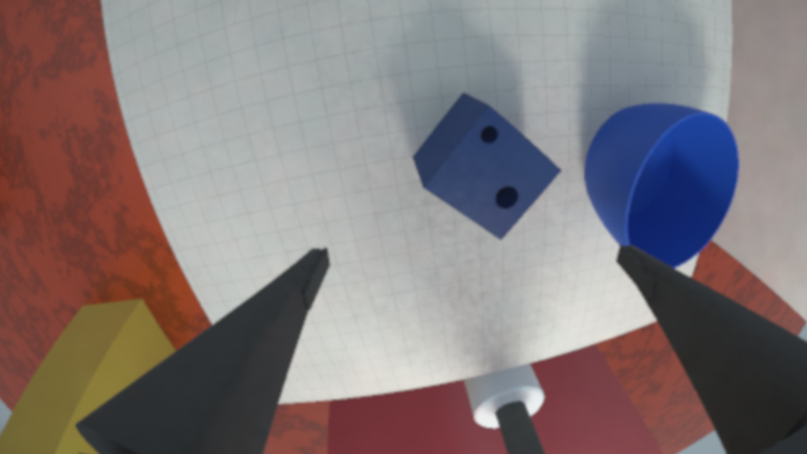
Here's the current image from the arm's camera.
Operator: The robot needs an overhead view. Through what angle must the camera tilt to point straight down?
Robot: 28°
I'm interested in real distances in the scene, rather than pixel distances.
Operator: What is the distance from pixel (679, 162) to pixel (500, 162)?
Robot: 208 millimetres
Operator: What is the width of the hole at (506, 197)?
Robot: 15 millimetres
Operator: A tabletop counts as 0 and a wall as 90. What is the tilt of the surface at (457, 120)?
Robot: 90°
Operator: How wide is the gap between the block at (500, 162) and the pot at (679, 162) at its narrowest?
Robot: 45 millimetres
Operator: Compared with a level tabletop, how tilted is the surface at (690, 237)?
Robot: 87°
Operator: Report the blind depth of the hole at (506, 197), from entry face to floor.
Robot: 19 millimetres
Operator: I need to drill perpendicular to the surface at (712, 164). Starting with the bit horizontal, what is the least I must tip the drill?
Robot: 6°
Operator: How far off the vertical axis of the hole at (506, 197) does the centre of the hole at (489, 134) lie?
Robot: 40 millimetres
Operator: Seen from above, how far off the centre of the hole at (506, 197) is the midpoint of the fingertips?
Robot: 42 millimetres
